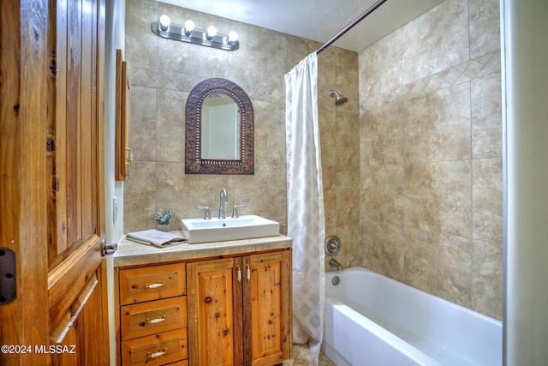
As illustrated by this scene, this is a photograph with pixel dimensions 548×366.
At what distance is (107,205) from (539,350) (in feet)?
5.03

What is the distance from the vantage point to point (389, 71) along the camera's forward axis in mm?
2297

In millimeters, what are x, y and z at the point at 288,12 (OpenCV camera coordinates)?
(122, -1382, 2025)

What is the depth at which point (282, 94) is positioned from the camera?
7.61 feet

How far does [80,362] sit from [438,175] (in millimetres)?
2177

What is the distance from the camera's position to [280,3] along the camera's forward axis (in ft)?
6.34

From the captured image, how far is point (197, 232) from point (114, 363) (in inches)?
28.4

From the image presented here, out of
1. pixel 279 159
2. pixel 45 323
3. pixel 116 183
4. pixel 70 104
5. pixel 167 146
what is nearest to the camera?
pixel 45 323

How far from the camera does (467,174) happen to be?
1694 millimetres

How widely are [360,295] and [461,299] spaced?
86cm

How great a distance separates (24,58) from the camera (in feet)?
1.06

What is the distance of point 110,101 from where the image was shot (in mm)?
1141

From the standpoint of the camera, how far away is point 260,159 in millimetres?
2219

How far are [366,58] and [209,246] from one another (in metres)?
2.35

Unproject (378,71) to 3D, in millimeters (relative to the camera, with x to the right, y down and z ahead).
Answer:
(1006, -1077, 2416)

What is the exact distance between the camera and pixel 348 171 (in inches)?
101

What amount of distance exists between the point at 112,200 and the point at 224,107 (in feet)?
3.88

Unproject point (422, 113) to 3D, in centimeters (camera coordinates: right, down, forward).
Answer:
(119, -55, 200)

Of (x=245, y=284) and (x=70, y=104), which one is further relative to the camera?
(x=245, y=284)

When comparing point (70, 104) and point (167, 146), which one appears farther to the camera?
point (167, 146)

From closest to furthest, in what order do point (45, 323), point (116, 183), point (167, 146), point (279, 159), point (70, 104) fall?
1. point (45, 323)
2. point (70, 104)
3. point (116, 183)
4. point (167, 146)
5. point (279, 159)

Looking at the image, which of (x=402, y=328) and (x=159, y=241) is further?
(x=402, y=328)

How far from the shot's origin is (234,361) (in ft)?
5.11
